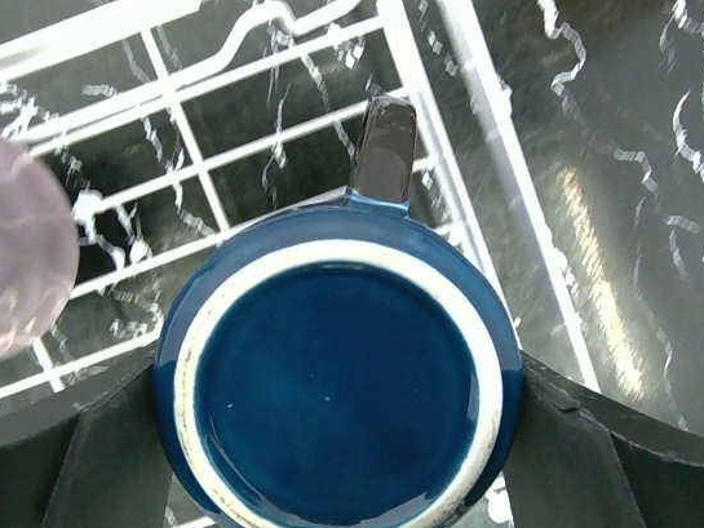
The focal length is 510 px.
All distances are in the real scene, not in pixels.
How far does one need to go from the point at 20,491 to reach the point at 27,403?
210mm

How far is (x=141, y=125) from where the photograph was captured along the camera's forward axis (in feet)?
0.739

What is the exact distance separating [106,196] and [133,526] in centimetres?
16.8

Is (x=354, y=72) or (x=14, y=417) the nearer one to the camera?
(x=14, y=417)

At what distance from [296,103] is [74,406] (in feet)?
0.561

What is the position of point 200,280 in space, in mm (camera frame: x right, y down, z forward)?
(-31, 4, 104)

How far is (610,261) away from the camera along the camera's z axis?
0.782 feet

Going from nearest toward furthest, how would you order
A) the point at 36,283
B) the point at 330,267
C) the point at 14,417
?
the point at 14,417
the point at 330,267
the point at 36,283

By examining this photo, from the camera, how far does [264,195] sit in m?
0.230

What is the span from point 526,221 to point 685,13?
0.115 m

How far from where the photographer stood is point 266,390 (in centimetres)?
10.8

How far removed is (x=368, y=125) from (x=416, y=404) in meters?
0.070

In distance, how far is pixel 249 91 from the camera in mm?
225

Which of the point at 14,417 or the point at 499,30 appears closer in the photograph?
the point at 14,417

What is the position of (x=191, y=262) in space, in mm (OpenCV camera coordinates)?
(-74, 0, 233)

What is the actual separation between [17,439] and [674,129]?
27.0 cm

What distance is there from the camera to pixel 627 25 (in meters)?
0.227

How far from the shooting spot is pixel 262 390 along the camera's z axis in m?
0.108

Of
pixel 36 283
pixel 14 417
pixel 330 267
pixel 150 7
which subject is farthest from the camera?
pixel 150 7

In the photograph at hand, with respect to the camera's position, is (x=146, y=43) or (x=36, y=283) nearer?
(x=36, y=283)

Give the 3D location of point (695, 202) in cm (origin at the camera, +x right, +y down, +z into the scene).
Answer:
(16.2, -2.9, 23.7)

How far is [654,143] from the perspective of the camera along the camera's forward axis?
9.17 inches

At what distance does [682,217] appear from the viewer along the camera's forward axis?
0.237 m
